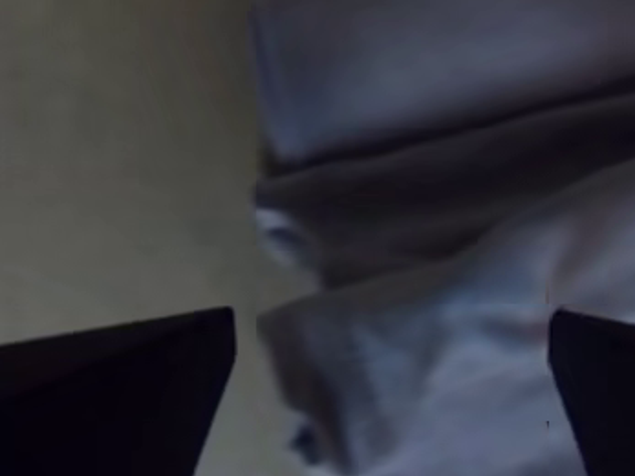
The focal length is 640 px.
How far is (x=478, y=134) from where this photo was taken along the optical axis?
0.15 meters

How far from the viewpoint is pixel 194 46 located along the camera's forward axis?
16.0cm

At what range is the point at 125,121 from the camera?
0.16m

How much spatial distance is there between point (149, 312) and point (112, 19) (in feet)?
0.26

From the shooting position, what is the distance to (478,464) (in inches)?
6.53

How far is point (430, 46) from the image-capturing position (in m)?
0.15

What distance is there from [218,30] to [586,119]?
0.326 feet

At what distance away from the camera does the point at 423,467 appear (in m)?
0.17

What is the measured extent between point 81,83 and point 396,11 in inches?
3.40

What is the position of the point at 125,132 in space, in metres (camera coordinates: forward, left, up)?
(0.162, 0.052, 0.027)

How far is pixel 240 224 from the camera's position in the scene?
0.16 meters

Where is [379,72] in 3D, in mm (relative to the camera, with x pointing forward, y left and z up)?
(147, -15, 39)

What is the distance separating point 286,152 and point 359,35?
0.110 feet

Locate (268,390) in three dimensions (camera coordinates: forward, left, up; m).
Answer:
(0.170, 0.014, -0.042)

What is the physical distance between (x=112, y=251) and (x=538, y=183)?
4.45 inches

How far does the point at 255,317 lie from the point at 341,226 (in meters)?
0.04

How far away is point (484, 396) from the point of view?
0.16 m

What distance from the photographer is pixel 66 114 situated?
0.16 meters
